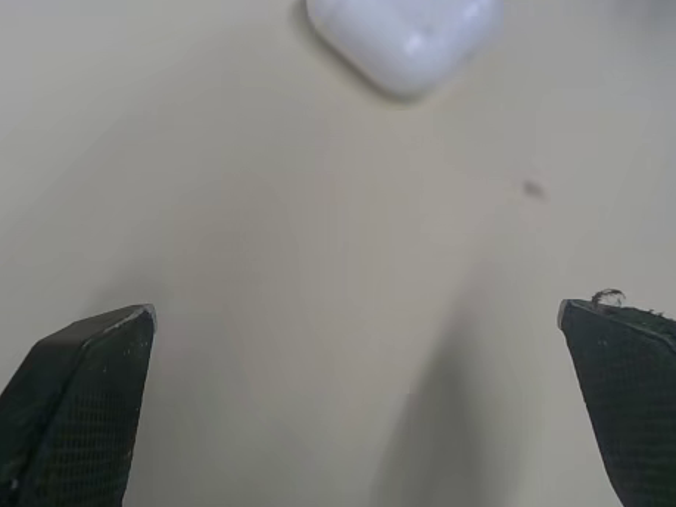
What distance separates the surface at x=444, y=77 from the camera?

Somewhere near 171 mm.

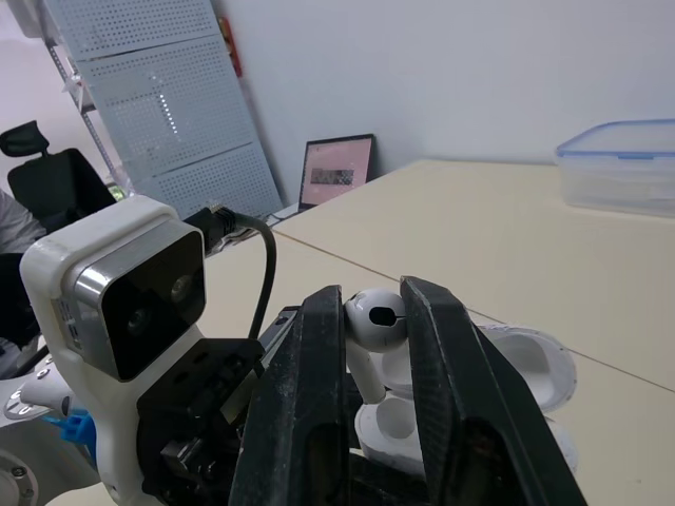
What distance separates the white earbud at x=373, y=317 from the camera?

Somewhere near 97 mm.

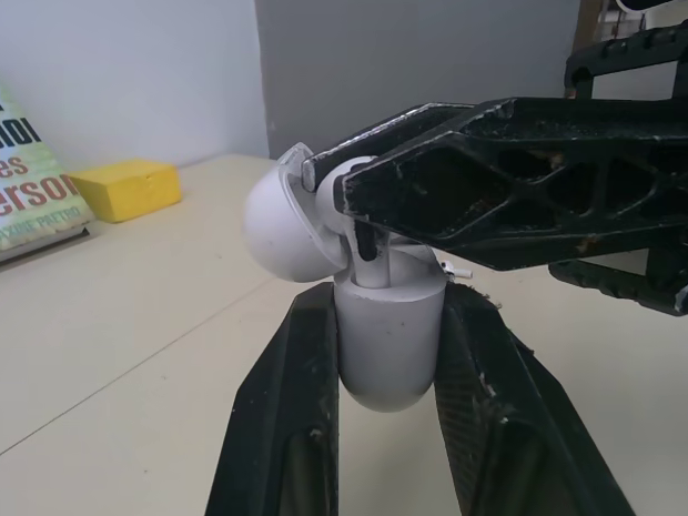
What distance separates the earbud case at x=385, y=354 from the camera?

Somewhere near 76 mm.

